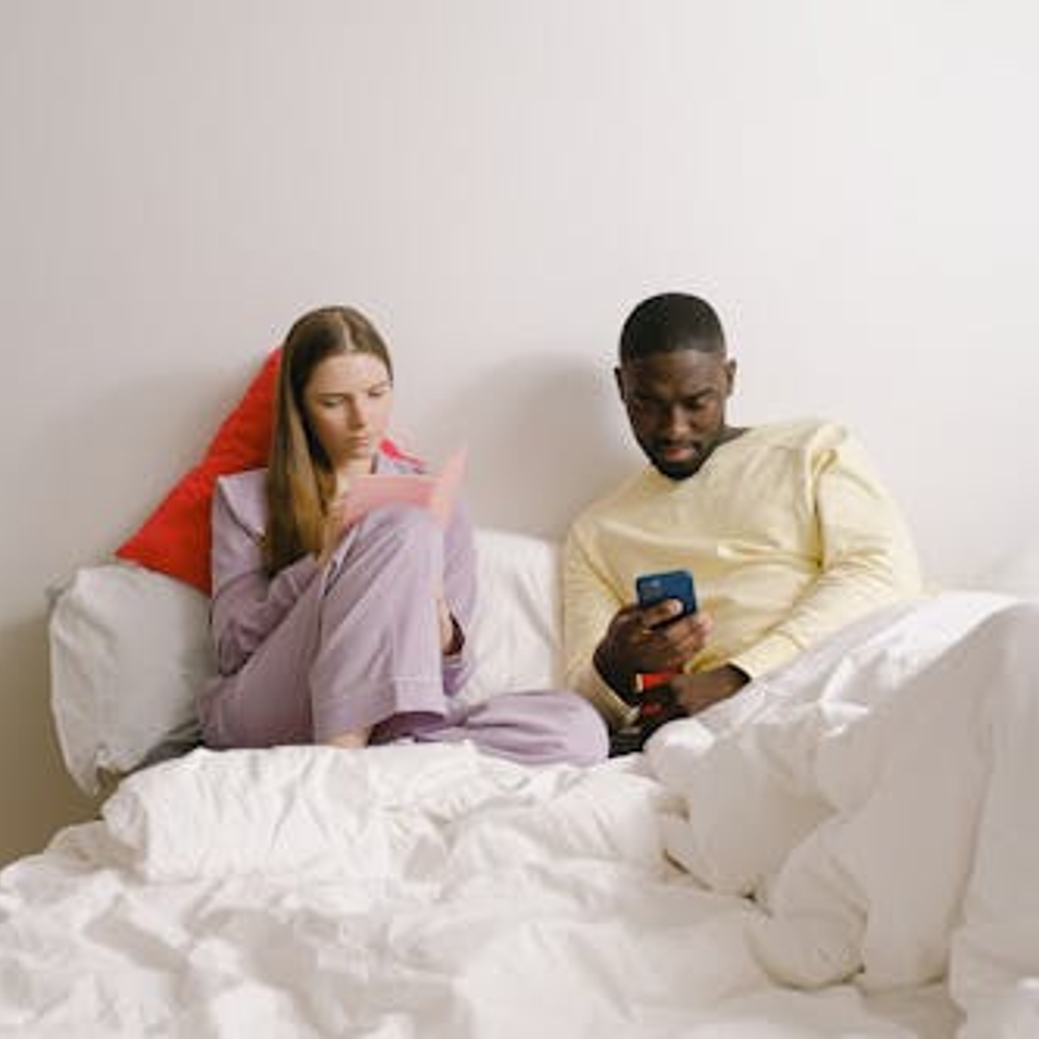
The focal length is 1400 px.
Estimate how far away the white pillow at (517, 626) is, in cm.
236.1
